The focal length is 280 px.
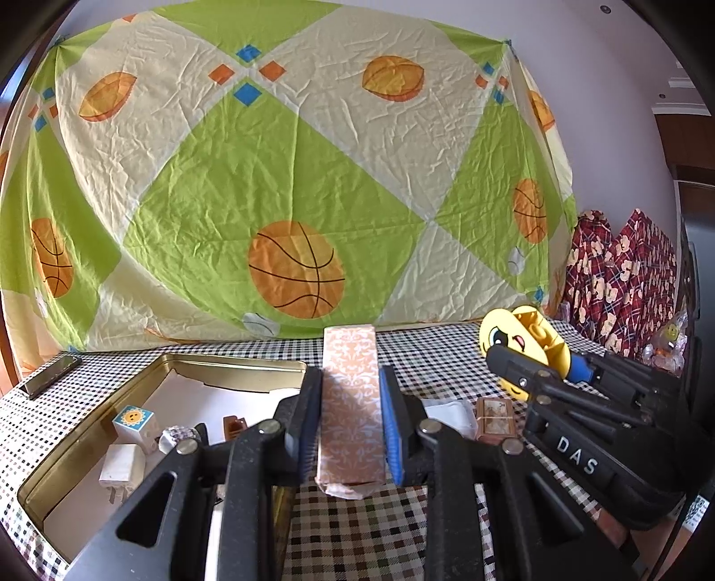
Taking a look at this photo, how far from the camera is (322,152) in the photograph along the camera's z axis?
0.385 meters

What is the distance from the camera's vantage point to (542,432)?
80 millimetres

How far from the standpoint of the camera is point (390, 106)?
0.392 meters

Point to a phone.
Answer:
(49, 371)

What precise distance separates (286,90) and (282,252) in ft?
0.924

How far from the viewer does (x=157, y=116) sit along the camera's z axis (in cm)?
28.4

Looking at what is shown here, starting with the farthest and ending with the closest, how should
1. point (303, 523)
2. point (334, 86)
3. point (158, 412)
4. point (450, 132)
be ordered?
point (450, 132)
point (334, 86)
point (158, 412)
point (303, 523)

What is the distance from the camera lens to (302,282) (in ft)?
1.397

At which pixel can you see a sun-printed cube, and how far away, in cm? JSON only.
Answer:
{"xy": [134, 425], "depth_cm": 17.1}

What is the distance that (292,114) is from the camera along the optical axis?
354 mm

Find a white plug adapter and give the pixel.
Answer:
[121,469]

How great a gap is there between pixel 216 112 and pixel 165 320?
361mm

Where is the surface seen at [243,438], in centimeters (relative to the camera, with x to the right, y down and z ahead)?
(-3.1, 3.9, 7.0)

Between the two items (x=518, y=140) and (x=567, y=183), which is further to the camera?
(x=567, y=183)

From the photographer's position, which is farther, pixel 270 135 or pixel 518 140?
pixel 518 140

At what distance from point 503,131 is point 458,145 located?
163mm

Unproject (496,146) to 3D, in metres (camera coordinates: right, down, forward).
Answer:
(0.322, -0.349, 0.462)

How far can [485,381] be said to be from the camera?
328 mm

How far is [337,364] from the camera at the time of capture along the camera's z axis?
0.391 feet

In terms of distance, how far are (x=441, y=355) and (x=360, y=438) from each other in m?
0.354

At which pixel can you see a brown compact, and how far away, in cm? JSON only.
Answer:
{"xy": [494, 418], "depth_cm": 23.0}

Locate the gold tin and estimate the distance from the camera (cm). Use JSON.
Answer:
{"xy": [241, 364], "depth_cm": 29.4}
